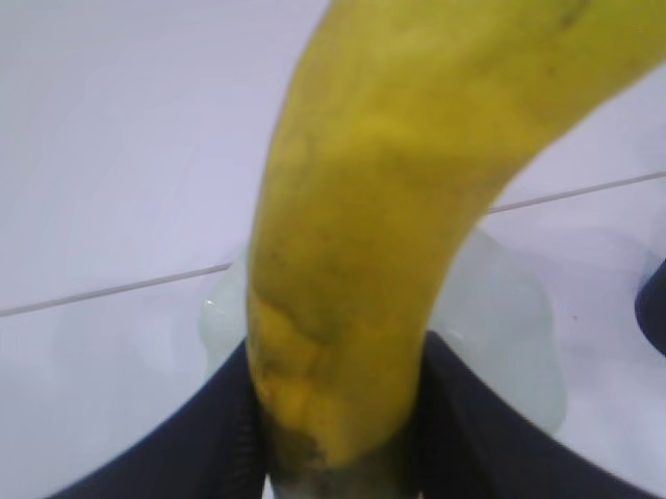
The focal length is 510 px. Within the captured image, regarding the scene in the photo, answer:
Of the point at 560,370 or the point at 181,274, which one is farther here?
the point at 181,274

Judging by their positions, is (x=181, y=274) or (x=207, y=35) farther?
(x=207, y=35)

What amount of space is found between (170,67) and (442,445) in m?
0.587

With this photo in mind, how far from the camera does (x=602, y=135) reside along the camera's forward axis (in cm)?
50.5

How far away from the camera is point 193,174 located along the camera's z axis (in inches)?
18.79

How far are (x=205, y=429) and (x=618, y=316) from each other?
0.375 meters

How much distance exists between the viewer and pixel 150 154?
49.6 cm

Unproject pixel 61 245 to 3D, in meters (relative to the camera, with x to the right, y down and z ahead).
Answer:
(-0.223, 0.011, 0.424)

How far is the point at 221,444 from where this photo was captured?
74mm

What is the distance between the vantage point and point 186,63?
595 millimetres

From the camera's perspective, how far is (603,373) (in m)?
0.347

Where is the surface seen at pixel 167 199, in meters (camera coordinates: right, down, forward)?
(-0.148, -0.030, 0.457)

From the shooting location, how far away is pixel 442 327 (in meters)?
0.364

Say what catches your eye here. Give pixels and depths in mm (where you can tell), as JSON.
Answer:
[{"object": "yellow banana", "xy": [394, 207]}, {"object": "pale green wavy plate", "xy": [501, 334], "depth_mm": 348}]

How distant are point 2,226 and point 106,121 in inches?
5.87

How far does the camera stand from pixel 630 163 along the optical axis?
479mm

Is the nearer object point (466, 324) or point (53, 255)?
point (466, 324)

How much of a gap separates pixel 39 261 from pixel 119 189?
0.091 meters
